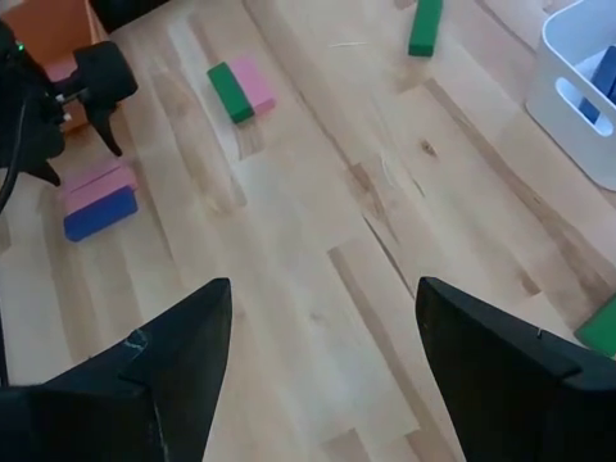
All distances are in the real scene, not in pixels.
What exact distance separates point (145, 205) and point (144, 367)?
15.35 inches

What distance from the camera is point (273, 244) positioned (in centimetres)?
38.0

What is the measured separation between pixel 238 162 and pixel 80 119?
199 millimetres

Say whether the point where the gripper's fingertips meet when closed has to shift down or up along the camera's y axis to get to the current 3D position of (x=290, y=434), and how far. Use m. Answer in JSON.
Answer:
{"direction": "down", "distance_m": 0.138}

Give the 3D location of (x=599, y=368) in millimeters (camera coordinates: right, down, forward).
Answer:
(44, 21, 64)

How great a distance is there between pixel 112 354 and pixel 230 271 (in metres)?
0.316

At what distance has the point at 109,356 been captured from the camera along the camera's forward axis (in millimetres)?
65

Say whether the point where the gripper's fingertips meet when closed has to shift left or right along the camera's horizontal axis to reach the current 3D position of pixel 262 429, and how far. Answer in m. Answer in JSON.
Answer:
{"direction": "left", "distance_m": 0.043}

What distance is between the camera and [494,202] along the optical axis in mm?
358

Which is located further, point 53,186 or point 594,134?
point 53,186

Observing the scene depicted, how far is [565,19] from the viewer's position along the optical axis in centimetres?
32.6

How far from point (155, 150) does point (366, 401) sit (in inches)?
12.85

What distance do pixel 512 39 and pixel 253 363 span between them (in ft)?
1.294

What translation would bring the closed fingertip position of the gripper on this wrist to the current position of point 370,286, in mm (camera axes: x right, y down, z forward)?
(45, 29, 241)

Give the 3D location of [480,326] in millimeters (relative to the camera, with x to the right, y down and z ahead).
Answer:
(32, 18, 79)

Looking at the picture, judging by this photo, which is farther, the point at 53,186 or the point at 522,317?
the point at 53,186

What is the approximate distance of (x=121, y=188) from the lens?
419mm

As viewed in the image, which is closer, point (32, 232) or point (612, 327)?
point (612, 327)

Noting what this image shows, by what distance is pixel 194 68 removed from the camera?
0.480m

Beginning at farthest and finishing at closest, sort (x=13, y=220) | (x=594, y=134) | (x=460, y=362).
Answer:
(x=13, y=220)
(x=594, y=134)
(x=460, y=362)

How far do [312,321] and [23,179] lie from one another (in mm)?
376

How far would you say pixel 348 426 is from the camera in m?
0.314

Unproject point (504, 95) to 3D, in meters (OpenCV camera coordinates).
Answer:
(0.184, -0.127, 0.393)

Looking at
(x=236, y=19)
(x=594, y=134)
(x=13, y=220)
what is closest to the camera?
(x=594, y=134)

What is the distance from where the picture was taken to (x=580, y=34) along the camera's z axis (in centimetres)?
35.0

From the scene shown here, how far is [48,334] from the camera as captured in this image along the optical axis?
0.387 meters

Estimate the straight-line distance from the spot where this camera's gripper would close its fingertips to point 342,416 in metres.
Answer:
0.242
